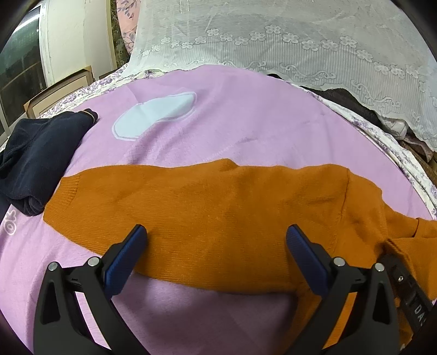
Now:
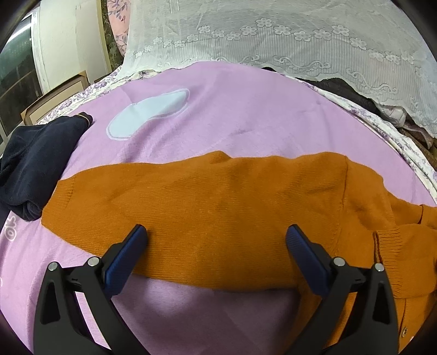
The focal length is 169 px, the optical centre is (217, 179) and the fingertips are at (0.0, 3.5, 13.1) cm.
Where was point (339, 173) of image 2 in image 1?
[340, 186]
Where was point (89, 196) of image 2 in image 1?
[94, 196]
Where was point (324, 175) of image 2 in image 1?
[325, 187]
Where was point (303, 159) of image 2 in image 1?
[306, 170]
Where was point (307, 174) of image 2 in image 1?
[309, 186]
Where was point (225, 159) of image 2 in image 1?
[233, 167]
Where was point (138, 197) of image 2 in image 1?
[145, 199]
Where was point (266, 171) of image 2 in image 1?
[271, 181]
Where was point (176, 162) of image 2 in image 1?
[184, 167]
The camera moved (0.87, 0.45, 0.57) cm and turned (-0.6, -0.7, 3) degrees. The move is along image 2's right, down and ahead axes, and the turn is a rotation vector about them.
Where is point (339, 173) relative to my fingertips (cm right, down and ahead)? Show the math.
Match in image 1: (340, 186)
Lens distortion: too large to triangulate
Depth by eye ≈ 13.9 cm
Right of the camera ≈ 12.5 cm
Down from the camera ≈ -0.6 cm
From the fingertips = (right, down, depth) - fingertips = (12.5, -0.6, 13.9) - (0.0, 3.5, 13.1) = (12.5, -4.1, 0.8) cm
Between the fingers? no
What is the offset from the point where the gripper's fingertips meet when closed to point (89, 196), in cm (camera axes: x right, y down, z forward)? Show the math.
Match in image 1: (94, 196)
Lens distortion: too large to triangulate
Depth by eye ≈ 13.9 cm
Right of the camera ≈ -13.4 cm
Down from the camera ≈ 1.8 cm
From the fingertips = (right, down, depth) - fingertips = (-13.4, 1.8, 13.9) - (0.0, 3.5, 13.1) = (-13.4, -1.7, 0.8) cm
Between the fingers? no
